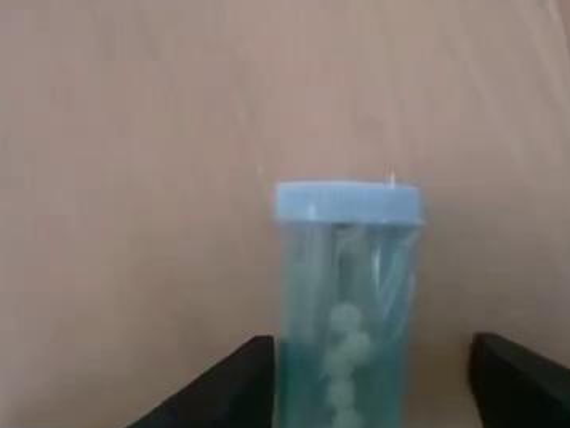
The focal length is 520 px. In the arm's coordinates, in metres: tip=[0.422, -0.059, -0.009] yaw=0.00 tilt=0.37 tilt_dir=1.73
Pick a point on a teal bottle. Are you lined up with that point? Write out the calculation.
Teal bottle: at (343, 361)
Spot straight below the gripper: (380, 360)
Gap right in the image ≈ -0.007 m
Gap up in the image ≈ 0.000 m
Image right, in the arm's axes = (cos(yaw), sin(yaw)) = (cos(0.00), sin(0.00)) = (1.000, 0.000)
Image up, in the arm's axes = (-sin(yaw), cos(yaw)) = (0.000, 1.000)
Move = gap right × image right + gap up × image up = -0.007 × (1.000, 0.000) + 0.000 × (0.000, 1.000) = (-0.007, 0.000) m
Goal = tip + move = (0.422, -0.059) + (-0.007, 0.000) = (0.415, -0.059) m
Distance to move = √((-0.007)² + 0.000²) = 0.007 m
Lined up (within 0.02 m)? 0.007 < 0.02, so yes
